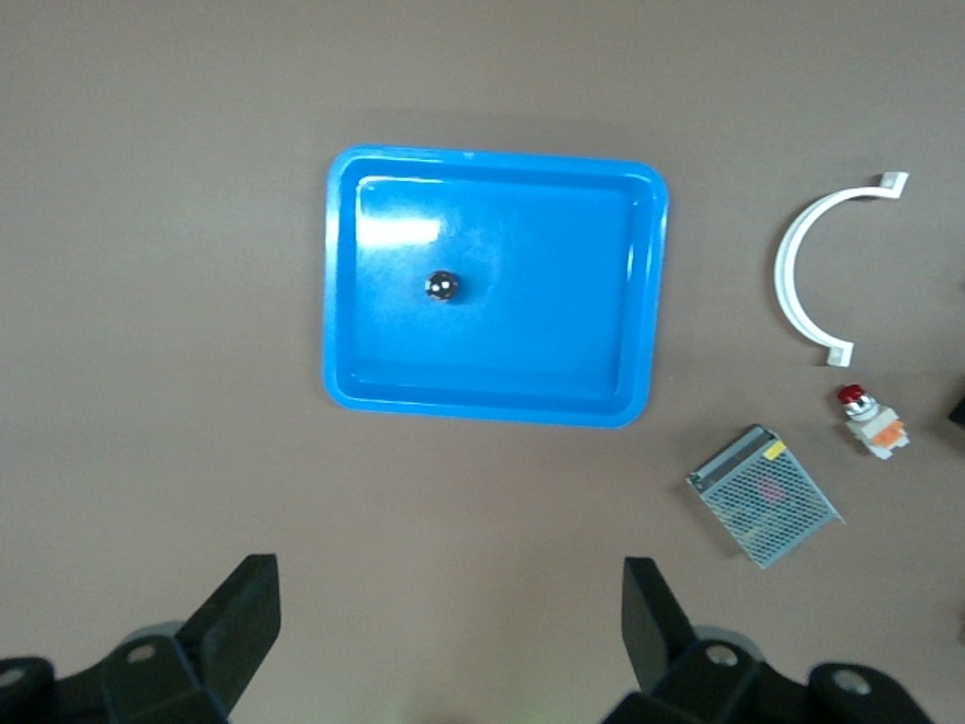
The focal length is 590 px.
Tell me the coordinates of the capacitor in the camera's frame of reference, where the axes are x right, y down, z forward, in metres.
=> -0.045, -0.080, 0.564
